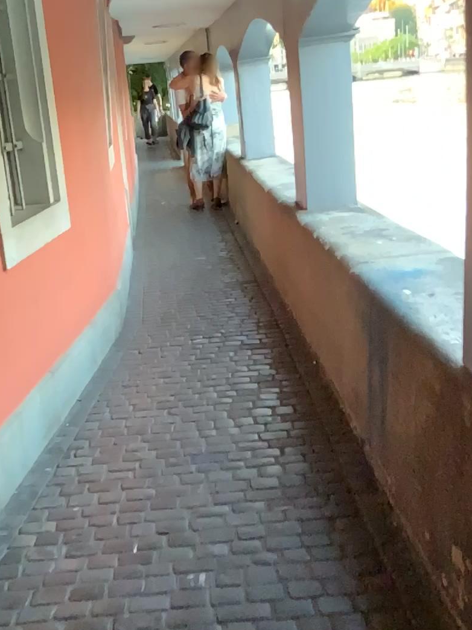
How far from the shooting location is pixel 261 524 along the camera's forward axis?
2.96 meters

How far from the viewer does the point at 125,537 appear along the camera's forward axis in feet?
9.65

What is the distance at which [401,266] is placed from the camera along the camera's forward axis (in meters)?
3.35

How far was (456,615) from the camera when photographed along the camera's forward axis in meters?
2.30

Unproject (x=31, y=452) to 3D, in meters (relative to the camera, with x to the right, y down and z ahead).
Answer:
(-0.79, 0.53, 3.64)

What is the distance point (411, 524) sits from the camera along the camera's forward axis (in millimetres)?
2742

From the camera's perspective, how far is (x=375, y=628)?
2342mm

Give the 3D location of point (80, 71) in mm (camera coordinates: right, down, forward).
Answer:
(-777, -1207, 4882)

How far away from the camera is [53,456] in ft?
12.0

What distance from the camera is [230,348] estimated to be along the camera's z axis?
4870 mm

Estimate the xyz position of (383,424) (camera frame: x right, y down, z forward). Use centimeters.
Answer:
(47, 35, 306)

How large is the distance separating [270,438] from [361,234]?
42.2 inches

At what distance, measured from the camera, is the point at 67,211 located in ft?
14.4
